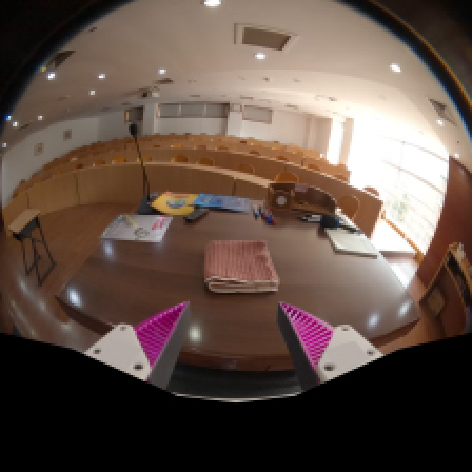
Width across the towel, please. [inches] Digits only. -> 7.3
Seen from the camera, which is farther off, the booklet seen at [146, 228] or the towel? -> booklet
